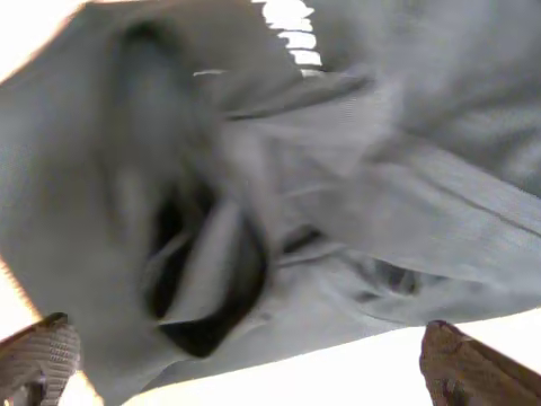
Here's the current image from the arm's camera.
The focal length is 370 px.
What's the range from the camera to the spot at pixel column 344, row 324 (meters)? approximately 0.245m
Camera-to-spot at pixel column 375, row 105 range (meters)? approximately 0.190m
So how far away from us is the spot at pixel column 136, row 387 in this picture (meters)? approximately 0.247m
From this vantage point, how far off is the spot at pixel column 159, row 205 (meters)? approximately 0.199m
